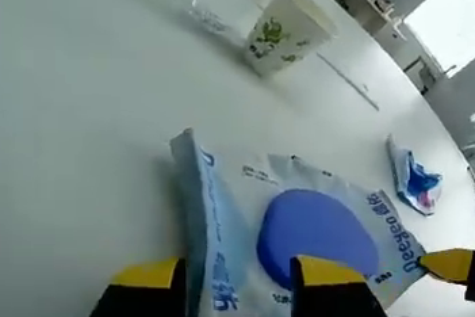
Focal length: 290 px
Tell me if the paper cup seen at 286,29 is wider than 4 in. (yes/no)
No
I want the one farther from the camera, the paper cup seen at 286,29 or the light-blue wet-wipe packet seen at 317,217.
paper cup
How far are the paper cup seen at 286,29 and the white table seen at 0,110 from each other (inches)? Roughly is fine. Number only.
9
